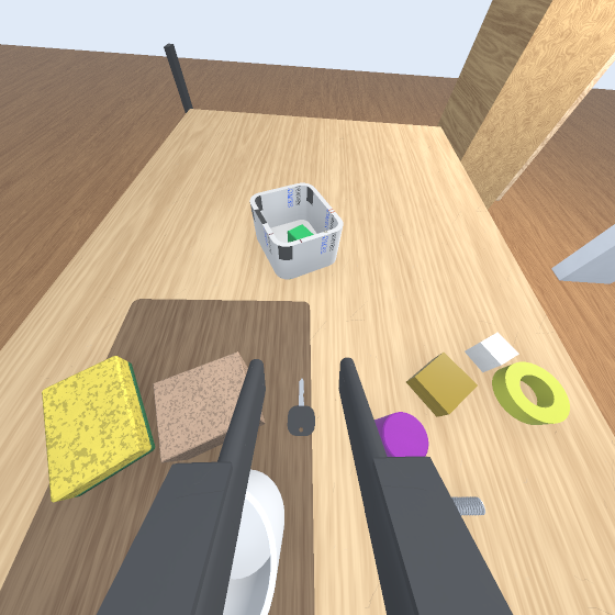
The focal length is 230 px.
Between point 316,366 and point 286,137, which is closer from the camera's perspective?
point 316,366

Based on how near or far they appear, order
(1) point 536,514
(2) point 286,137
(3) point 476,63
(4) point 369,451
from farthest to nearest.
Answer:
(3) point 476,63 → (2) point 286,137 → (1) point 536,514 → (4) point 369,451

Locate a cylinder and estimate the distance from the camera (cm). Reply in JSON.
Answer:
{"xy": [402, 435], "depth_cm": 15.4}

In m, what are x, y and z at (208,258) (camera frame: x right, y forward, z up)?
(-0.143, 0.331, 0.070)

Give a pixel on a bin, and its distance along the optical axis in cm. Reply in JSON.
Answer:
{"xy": [288, 215], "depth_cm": 36.2}

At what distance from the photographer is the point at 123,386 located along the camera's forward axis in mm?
212

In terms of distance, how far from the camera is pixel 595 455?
222mm

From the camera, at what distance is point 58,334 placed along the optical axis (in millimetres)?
263

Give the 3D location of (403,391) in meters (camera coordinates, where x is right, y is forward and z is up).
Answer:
(0.103, 0.246, -0.090)

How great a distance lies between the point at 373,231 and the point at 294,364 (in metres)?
0.255

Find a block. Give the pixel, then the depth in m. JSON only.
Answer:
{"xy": [442, 384], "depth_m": 0.229}

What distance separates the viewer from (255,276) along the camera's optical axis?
31.8 centimetres

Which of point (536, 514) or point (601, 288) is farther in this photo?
point (601, 288)

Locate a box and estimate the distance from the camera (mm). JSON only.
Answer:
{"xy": [198, 407], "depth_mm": 181}

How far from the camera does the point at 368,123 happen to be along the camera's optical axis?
58.7cm

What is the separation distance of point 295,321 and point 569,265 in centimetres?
181.4

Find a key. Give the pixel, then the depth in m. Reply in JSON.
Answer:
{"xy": [301, 416], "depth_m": 0.224}

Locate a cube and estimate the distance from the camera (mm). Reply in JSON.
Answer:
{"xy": [491, 353], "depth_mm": 243}

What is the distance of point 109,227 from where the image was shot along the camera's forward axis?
1.165 ft

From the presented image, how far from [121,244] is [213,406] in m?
0.306

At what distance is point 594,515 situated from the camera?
19.9 centimetres

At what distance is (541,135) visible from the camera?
116.2cm

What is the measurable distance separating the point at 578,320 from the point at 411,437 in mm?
1711
